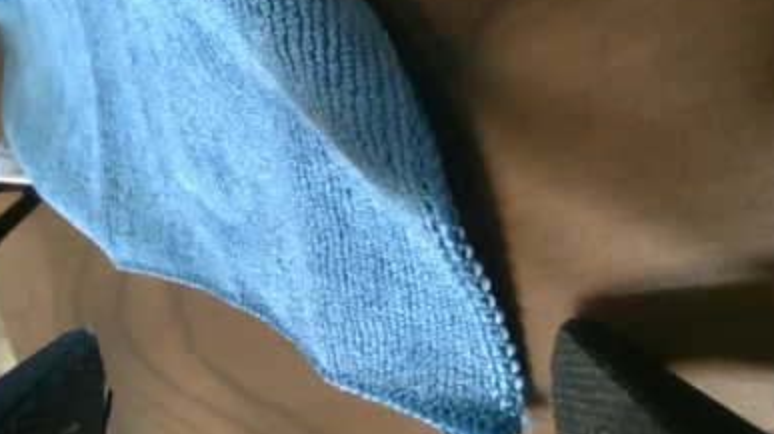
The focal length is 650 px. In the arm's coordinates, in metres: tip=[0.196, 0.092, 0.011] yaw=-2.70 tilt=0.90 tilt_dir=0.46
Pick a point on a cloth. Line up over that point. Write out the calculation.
Cloth: at (219, 131)
Spot straight below the gripper: (436, 302)
Offset right in the image ~ -0.062 m
Offset up in the image ~ 0.012 m
Image right, in the arm's axes = (cos(yaw), sin(yaw)) = (cos(-2.70), sin(-2.70)) = (-0.904, -0.427)
Image up, in the arm's axes = (-sin(yaw), cos(yaw)) = (0.427, -0.904)
Move = offset right * image right + offset up * image up = -0.062 * (-0.904, -0.427) + 0.012 * (0.427, -0.904) = (0.061, 0.016) m
Target = tip + move = (0.196, 0.092) + (0.061, 0.016) = (0.257, 0.108) m
Length of the move = sqrt(0.061**2 + 0.016**2) = 0.063 m
Lined up already (within 0.02 m)? 0.063 >= 0.02, so no
